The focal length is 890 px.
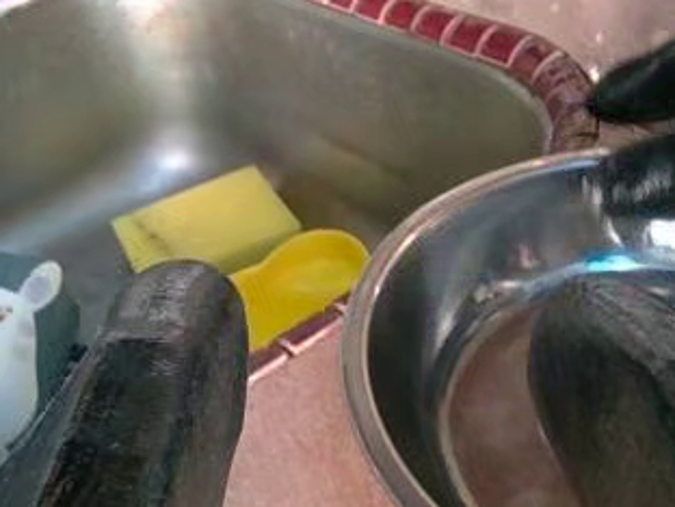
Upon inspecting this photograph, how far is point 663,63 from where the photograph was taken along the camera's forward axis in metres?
0.269

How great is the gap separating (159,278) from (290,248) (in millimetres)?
326

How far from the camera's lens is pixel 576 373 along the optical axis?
97 millimetres

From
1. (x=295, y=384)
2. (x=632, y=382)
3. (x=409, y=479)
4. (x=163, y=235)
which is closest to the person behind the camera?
(x=632, y=382)

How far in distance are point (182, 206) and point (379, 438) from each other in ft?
1.223

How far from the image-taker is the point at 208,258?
19.16 inches

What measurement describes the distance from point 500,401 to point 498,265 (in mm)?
39

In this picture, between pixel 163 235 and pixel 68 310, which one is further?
pixel 163 235

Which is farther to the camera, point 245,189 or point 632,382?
point 245,189

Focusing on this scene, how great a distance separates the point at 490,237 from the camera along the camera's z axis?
0.748 feet

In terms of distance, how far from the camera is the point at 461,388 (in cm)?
21.2

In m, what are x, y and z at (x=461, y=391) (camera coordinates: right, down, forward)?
(0.030, 0.033, 0.211)

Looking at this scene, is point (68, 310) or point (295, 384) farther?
point (68, 310)

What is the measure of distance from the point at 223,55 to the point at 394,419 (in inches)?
14.97

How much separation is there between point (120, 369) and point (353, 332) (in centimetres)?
11.6

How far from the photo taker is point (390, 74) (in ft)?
1.414

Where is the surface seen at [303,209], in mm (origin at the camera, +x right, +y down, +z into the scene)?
(-20, -27, 523)

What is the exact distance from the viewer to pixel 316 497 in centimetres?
19.3

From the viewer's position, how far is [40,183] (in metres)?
0.523

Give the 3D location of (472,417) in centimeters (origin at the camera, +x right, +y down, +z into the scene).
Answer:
(3.2, 3.8, 20.5)

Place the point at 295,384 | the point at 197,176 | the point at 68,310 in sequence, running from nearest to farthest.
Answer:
the point at 295,384
the point at 68,310
the point at 197,176

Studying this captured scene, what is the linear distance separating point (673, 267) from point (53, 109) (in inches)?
15.30

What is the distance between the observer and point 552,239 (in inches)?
9.19
